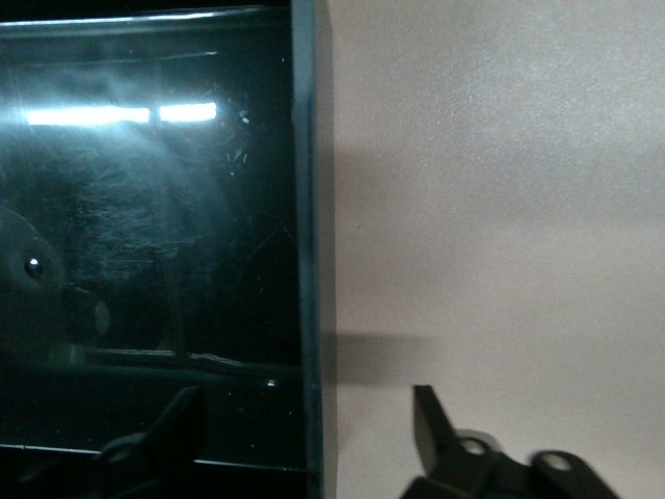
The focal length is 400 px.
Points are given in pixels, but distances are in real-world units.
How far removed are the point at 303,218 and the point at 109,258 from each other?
5.61 inches

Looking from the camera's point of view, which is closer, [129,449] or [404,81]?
[129,449]

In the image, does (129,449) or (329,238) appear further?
(329,238)

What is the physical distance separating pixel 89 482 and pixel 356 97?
15.6 cm

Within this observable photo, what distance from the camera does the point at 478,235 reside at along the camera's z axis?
176mm

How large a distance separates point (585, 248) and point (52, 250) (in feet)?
0.795

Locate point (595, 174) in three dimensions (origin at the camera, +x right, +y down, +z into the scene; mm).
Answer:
(107, -32, 164)

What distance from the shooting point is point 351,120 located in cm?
16.9

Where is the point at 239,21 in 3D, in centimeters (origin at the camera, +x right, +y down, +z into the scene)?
(-3.7, -8.9, 15.5)

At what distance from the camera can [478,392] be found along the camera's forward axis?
0.195 metres

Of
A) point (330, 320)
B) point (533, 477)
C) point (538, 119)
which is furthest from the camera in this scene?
point (330, 320)

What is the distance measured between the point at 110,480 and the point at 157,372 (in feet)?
0.359

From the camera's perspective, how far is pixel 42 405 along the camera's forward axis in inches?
8.27

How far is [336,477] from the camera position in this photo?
19.7cm

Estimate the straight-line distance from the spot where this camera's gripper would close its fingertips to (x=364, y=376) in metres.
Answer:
0.044

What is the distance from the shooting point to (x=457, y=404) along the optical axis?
0.649 ft

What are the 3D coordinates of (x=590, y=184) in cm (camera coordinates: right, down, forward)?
(10.6, -2.8, 16.5)

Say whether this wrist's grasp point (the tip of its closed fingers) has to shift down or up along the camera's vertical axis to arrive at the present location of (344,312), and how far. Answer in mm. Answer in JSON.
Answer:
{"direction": "up", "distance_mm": 31}

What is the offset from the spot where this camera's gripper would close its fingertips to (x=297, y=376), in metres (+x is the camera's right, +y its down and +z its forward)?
(-0.007, 0.000, 0.027)

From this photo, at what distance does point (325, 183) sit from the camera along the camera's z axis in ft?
0.571

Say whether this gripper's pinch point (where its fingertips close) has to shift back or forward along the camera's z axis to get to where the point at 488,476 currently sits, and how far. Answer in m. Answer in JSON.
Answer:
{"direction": "back", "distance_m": 0.067}

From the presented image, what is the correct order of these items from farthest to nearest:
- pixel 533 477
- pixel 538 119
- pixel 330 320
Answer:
pixel 330 320, pixel 538 119, pixel 533 477

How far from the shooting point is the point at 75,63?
0.164 metres

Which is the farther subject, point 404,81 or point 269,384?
point 269,384

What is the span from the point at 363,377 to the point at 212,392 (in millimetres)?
75

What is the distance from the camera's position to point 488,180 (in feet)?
0.555

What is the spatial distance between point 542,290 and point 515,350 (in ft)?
0.103
